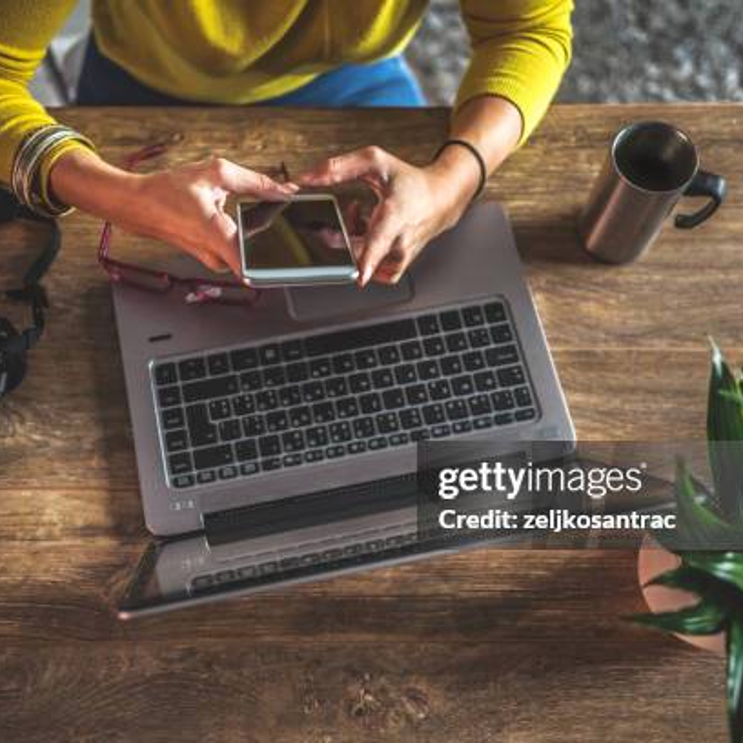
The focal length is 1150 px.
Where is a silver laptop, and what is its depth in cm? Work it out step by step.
Location: (332, 379)
Edges: (132, 427), (539, 325)
Apparent size = √((539 − 132)² + (427 − 325)²) = 420 px
Physical size ≈ 35.2 cm
Distance from the camera = focal length × physical size / apparent size = 1150 × 35.2 / 420 = 96.4 cm
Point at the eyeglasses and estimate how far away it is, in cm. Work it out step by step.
Location: (162, 277)
Edges: (104, 223), (243, 305)
Apparent size = √((243 − 104)² + (305 − 223)²) = 161 px
Physical size ≈ 13.8 cm
Distance from the camera = focal length × physical size / apparent size = 1150 × 13.8 / 161 = 98.6 cm
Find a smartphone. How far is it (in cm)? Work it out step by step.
Location: (294, 243)
Edges: (239, 234), (352, 252)
Apparent size = √((352 − 239)² + (252 − 234)²) = 114 px
Physical size ≈ 9.3 cm
Distance from the camera = focal length × physical size / apparent size = 1150 × 9.3 / 114 = 93.8 cm
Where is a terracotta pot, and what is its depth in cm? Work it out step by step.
Location: (669, 596)
Edges: (640, 549), (718, 654)
Apparent size = √((718 − 640)² + (654 − 549)²) = 131 px
Physical size ≈ 10.3 cm
Distance from the camera = focal length × physical size / apparent size = 1150 × 10.3 / 131 = 90.4 cm
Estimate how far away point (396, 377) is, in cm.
96.5
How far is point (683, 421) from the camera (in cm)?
97.8
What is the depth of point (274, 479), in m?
0.93
